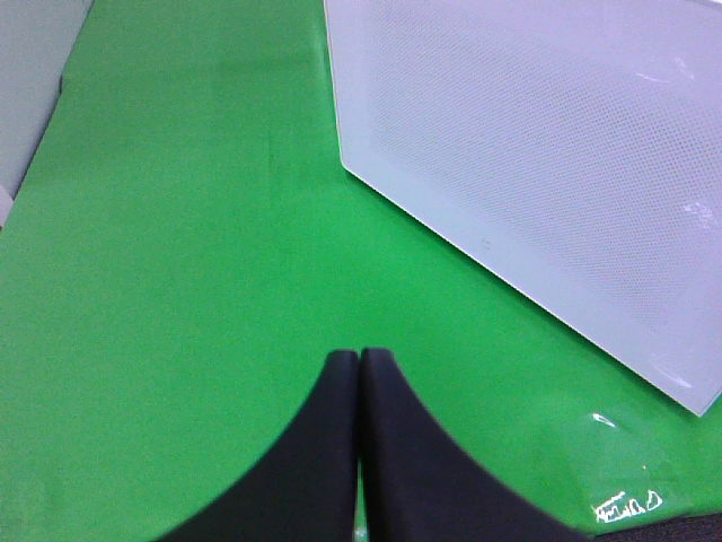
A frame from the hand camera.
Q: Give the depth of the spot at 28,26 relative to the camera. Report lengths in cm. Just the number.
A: 69.2
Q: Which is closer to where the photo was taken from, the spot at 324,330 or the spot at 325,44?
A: spot at 324,330
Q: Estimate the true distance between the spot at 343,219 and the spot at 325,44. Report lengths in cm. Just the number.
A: 33.2
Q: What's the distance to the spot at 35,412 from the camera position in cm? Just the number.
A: 42.0
